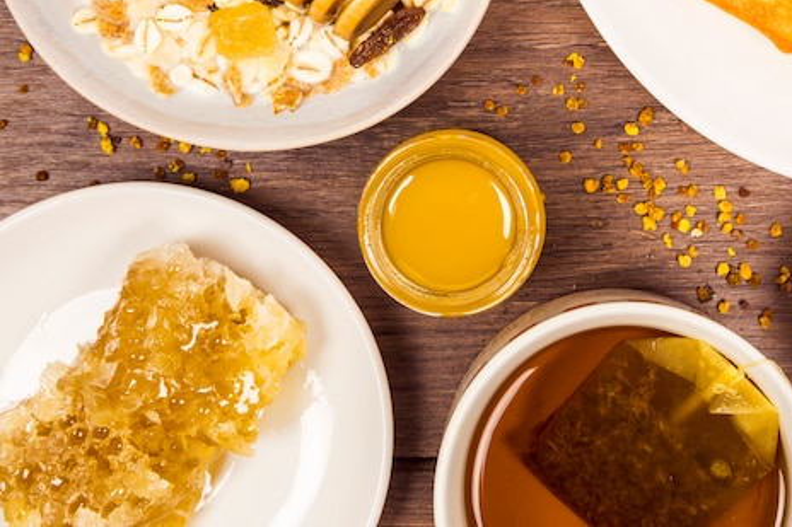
How far back from the lens is the raisin at (x=386, y=34), in mm?
About 373 mm
how far away is pixel (x=246, y=104) from the camera in this shot
Give it in mm.
About 380 mm
Find the depth of pixel (x=268, y=70). Give it in mm.
About 379 mm
Tell me how far it is between the raisin at (x=386, y=34) and pixel (x=246, y=104). Give it in mm.
About 38 mm
